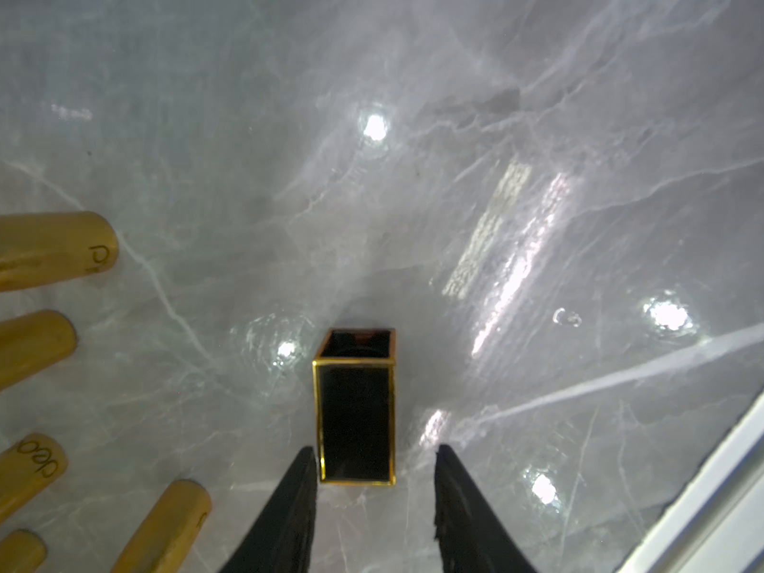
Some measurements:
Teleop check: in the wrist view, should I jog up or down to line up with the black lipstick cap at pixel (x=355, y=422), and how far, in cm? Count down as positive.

-1.4

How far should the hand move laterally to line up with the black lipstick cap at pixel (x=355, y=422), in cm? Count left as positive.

0.6

